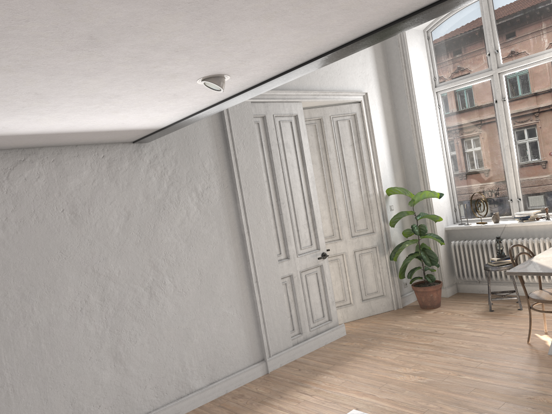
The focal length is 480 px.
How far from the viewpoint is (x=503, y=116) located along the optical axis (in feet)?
20.1

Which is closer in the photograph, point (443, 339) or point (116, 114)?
point (116, 114)

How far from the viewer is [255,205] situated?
5.03 meters

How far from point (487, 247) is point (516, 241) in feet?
1.36

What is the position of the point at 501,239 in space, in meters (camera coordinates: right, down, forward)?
(2.69, 0.33, 5.72)

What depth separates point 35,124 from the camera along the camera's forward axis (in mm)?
2892

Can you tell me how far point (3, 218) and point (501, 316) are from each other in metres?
5.09

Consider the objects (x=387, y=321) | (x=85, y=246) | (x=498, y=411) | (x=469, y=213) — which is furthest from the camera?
(x=469, y=213)

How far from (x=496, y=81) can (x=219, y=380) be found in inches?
195

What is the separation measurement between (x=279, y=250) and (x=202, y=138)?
4.87 feet

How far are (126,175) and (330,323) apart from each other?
2.93 meters

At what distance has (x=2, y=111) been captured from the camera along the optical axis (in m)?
2.49

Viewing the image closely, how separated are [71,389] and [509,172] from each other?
5.54m

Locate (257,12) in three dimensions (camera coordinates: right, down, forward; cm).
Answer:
(-7, -72, 173)

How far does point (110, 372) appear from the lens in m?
3.91

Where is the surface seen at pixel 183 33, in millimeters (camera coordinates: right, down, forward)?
(-352, -674, 1812)

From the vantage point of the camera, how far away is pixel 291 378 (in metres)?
4.67

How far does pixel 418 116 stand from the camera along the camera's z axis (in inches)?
256

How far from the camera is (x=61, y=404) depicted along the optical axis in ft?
12.0

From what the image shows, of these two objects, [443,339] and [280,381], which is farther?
[443,339]

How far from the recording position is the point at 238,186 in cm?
489

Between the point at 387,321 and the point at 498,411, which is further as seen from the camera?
the point at 387,321

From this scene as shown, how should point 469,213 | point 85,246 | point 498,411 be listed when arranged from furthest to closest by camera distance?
point 469,213 → point 85,246 → point 498,411
